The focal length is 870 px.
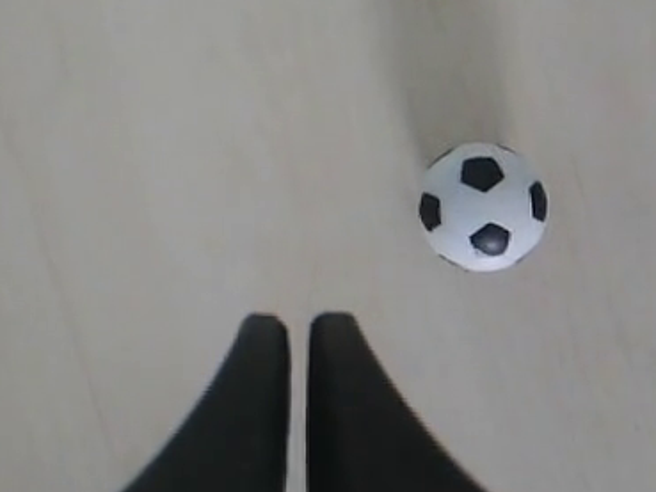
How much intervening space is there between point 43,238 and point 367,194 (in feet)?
0.328

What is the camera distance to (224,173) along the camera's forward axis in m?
0.263

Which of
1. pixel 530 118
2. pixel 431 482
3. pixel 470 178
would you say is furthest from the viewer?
pixel 530 118

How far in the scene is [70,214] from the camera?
26.8cm

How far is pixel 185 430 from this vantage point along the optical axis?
0.290ft

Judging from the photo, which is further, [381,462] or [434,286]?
[434,286]

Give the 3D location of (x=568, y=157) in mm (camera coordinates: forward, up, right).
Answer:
(256, 26, 70)

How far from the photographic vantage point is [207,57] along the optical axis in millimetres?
260

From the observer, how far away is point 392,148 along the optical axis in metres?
0.259

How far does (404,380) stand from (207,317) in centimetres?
6.2

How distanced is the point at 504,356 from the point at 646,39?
0.100m

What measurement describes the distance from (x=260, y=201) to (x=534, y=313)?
0.086 m

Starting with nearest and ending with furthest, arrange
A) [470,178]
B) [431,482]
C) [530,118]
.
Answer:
[431,482], [470,178], [530,118]

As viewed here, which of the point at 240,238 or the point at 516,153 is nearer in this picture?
the point at 516,153

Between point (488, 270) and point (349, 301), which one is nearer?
point (488, 270)

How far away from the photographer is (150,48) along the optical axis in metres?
0.261

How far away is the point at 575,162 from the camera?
0.256m

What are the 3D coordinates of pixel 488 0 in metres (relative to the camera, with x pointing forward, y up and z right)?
(0.253, 0.072, 0.047)

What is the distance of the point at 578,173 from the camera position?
0.839ft

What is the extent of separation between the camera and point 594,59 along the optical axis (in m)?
0.252

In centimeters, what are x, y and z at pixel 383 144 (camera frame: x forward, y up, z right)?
(25.9, 3.0, 1.6)

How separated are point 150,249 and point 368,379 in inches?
7.02

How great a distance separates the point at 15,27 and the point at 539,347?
0.185m
